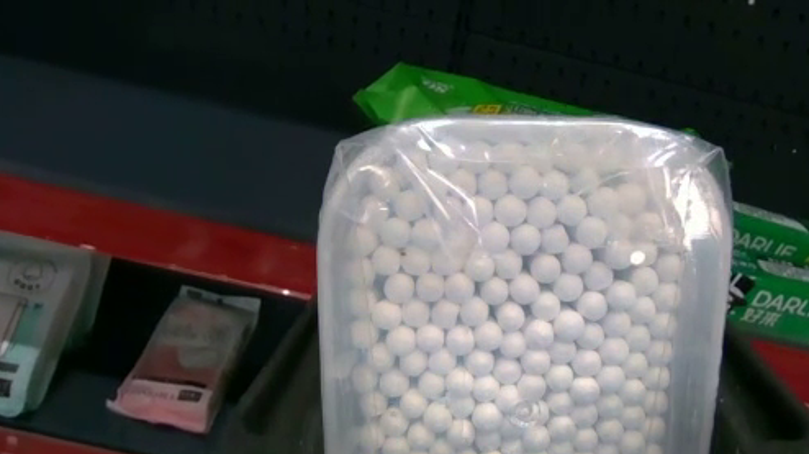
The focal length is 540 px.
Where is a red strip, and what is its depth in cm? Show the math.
Location: (161, 238)
Edge pixels: (120, 256), (132, 203)
Span in the image = √((132 - 120)² + (256 - 203)²) = 54 px
Real span ≈ 3.7 cm
Distance from the camera = focal length × real span / span in the image = 540 × 3.7 / 54 = 37.0 cm
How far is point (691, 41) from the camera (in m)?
0.521
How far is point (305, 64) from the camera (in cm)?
56.1
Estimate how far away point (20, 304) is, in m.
0.655
